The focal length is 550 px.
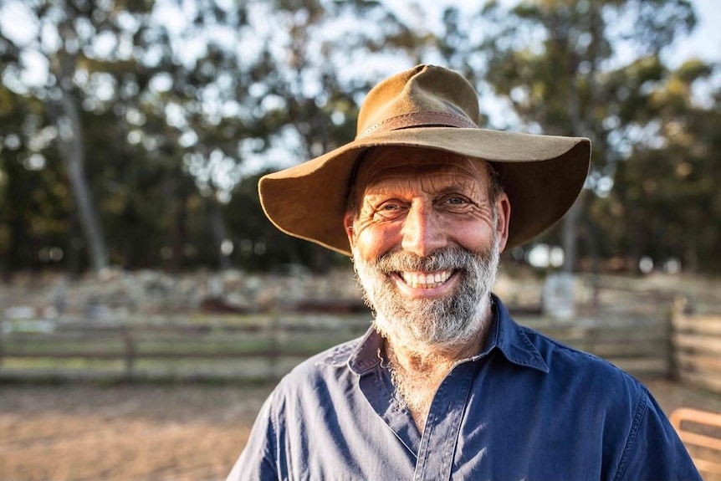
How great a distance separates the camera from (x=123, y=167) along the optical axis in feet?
94.1

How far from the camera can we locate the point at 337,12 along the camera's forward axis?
22844 millimetres

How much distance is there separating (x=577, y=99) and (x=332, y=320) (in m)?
18.9

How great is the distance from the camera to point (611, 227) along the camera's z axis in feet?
117

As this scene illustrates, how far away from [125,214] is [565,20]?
985 inches

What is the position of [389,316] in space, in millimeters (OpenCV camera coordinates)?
(81, 215, 1537)

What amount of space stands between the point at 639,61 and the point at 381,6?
1097 cm

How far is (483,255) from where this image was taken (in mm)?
1495

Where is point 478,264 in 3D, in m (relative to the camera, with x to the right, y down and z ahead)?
(0.32, 0.07, 1.47)

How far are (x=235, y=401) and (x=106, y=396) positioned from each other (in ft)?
5.70

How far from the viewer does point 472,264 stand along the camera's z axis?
4.80 feet

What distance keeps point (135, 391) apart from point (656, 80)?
23.5m

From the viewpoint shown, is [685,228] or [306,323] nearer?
[306,323]

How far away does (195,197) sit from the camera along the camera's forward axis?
32.1 metres

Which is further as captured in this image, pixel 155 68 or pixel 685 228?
pixel 685 228

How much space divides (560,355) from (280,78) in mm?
23922

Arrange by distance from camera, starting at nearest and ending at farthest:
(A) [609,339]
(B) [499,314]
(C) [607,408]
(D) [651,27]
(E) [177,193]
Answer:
(C) [607,408] → (B) [499,314] → (A) [609,339] → (D) [651,27] → (E) [177,193]

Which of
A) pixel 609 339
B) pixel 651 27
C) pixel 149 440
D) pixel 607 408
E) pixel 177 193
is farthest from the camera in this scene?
pixel 177 193

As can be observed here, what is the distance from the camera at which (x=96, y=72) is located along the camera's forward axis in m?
24.5

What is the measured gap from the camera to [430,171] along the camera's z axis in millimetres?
1495

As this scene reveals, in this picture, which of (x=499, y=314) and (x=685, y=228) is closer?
(x=499, y=314)

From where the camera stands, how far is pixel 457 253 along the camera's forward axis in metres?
1.45

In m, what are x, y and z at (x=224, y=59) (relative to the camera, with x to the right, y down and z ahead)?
(-5.92, -7.87, 23.75)
